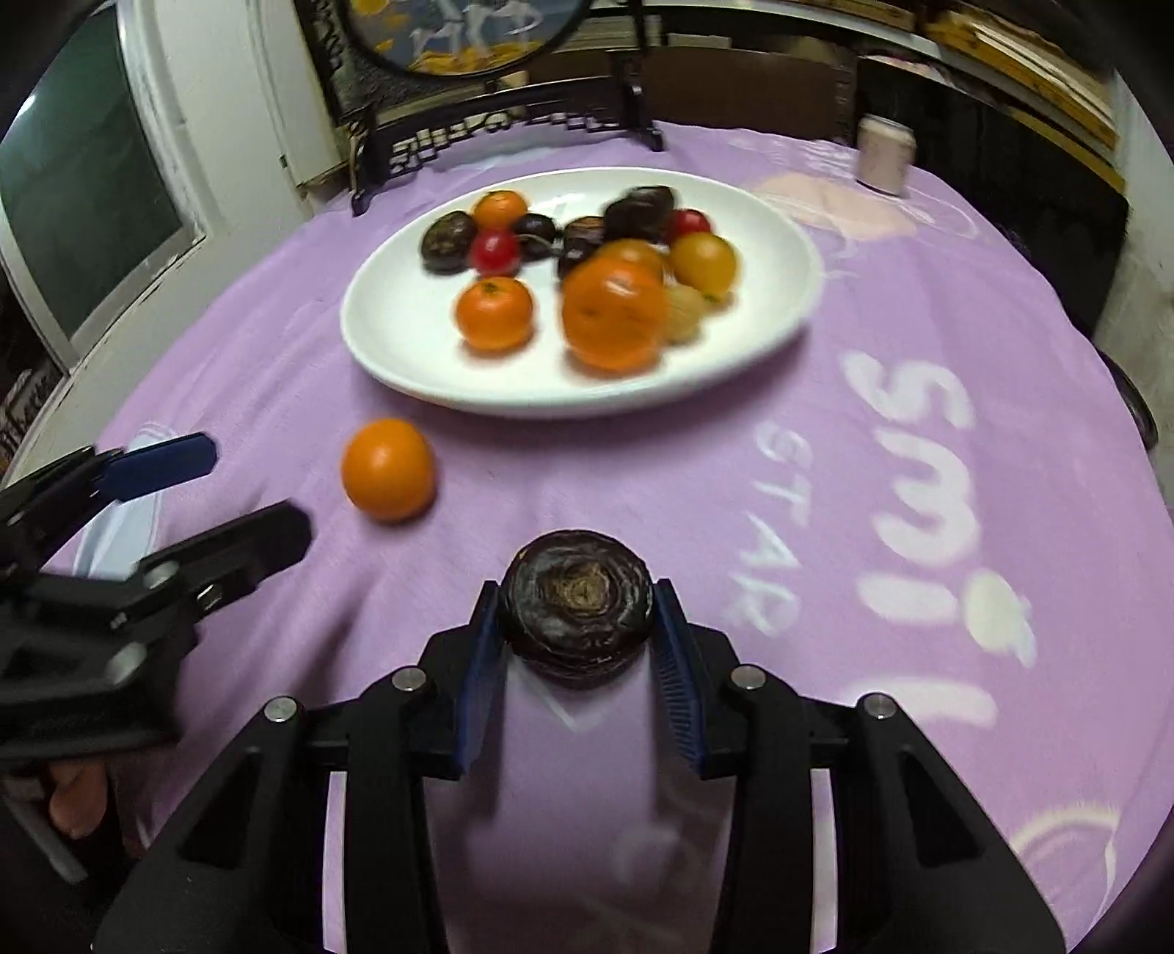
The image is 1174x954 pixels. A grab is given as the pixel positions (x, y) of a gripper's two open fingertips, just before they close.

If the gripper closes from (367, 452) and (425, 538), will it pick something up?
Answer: Yes

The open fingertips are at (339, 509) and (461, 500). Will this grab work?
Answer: Yes

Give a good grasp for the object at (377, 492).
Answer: [[326, 478], [489, 520]]

